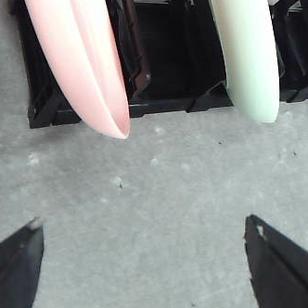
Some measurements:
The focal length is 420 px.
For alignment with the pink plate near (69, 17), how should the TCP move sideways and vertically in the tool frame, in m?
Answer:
Left 0.040 m, up 0.049 m
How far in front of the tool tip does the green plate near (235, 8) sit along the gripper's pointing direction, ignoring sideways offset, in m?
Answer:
0.194 m
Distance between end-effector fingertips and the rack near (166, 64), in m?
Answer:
0.310 m
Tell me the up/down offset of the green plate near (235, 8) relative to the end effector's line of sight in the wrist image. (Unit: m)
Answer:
Up 0.047 m
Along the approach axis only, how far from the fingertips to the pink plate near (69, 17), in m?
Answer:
0.116 m
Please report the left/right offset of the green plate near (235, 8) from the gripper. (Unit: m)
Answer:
Right 0.061 m
